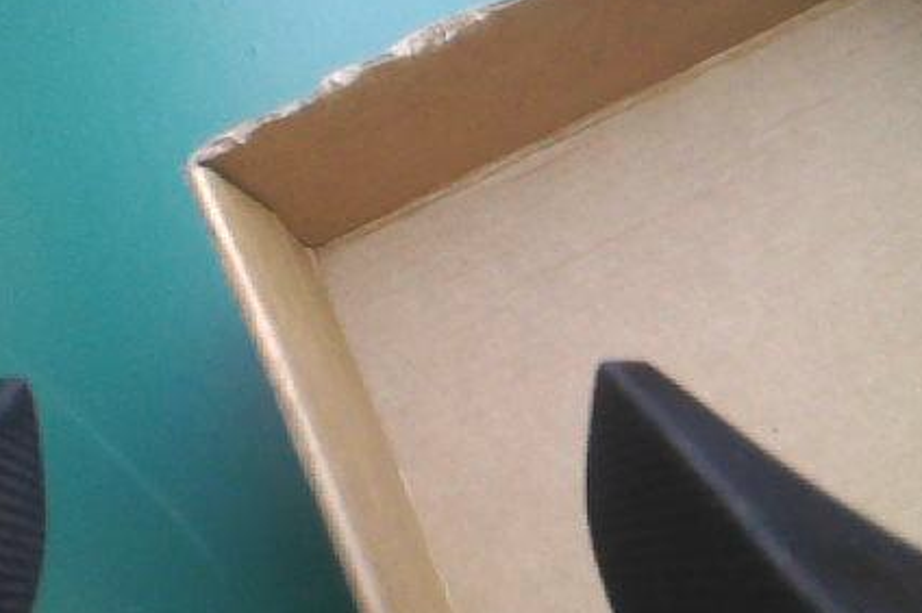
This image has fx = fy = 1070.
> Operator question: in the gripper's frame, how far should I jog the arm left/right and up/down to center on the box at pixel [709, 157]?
10.6 centimeters to the right, then 2.6 centimeters down
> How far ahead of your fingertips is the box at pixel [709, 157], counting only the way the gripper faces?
16.1 centimeters
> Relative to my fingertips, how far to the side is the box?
10.6 centimeters to the right
